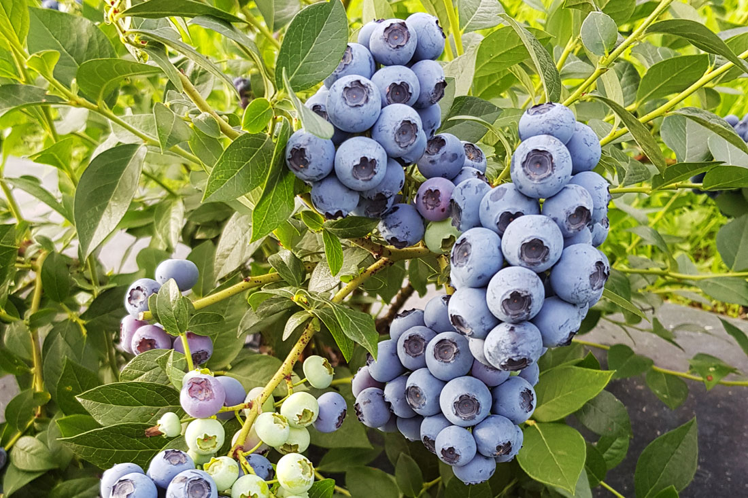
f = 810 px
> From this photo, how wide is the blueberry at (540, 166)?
The blueberry at (540, 166) measures 17 mm across.
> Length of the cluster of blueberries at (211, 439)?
Tip to tip, the cluster of blueberries at (211, 439) measures about 74 mm.
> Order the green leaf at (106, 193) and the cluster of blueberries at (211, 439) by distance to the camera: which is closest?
The nearer to the camera, of the green leaf at (106, 193) and the cluster of blueberries at (211, 439), is the cluster of blueberries.
